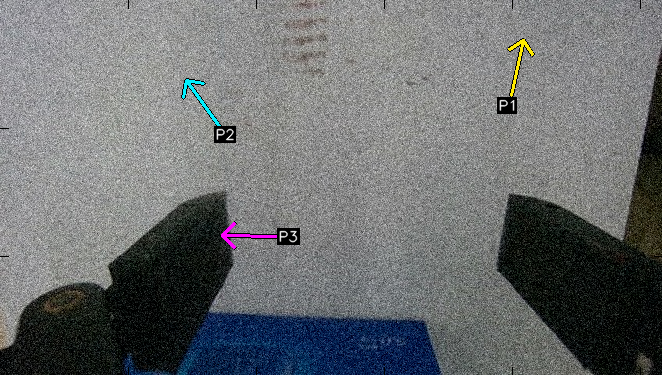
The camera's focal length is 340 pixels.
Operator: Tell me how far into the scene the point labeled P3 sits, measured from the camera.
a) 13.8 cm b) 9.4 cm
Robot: b)
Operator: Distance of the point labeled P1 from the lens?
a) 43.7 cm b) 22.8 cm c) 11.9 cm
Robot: b)
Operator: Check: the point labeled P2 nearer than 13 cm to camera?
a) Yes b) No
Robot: b)
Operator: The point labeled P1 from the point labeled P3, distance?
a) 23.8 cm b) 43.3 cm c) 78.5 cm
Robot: a)
